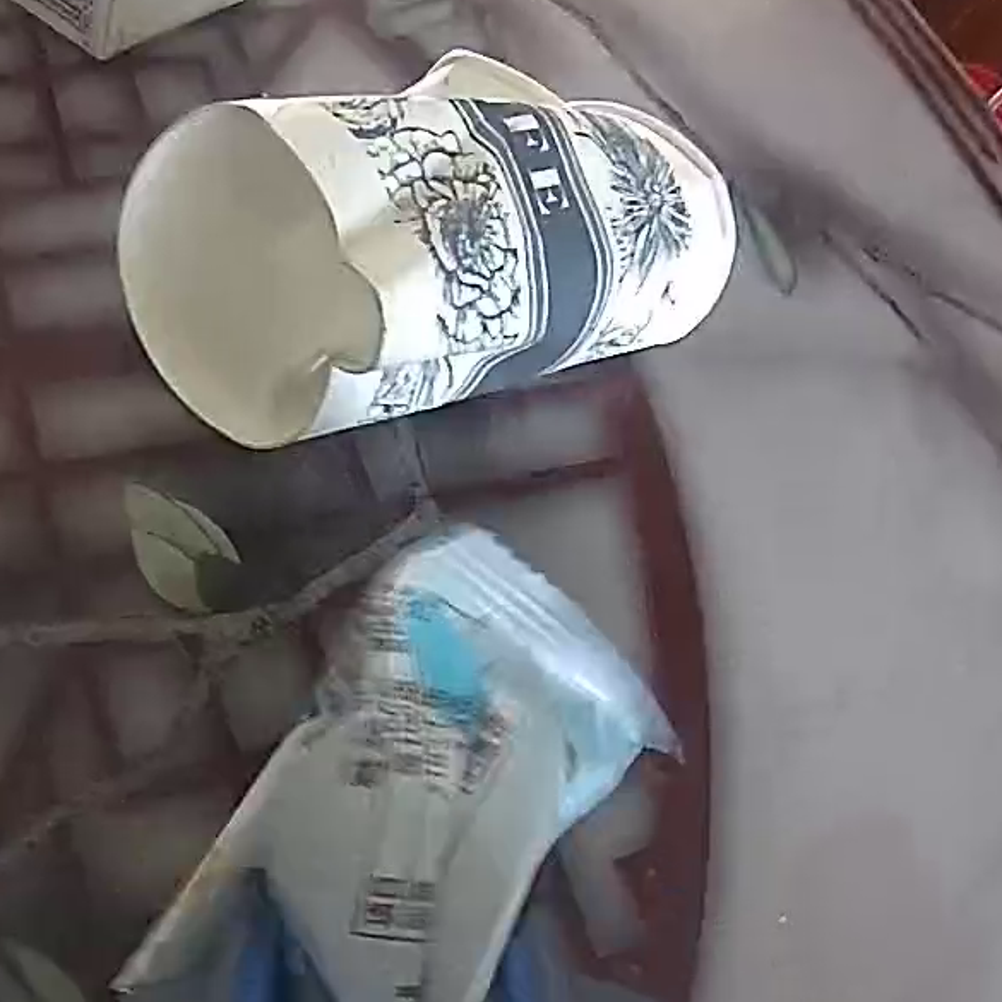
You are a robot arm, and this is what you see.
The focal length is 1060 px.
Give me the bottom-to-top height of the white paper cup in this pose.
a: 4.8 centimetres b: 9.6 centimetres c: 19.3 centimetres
a
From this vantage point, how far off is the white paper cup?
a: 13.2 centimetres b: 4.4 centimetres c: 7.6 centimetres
a
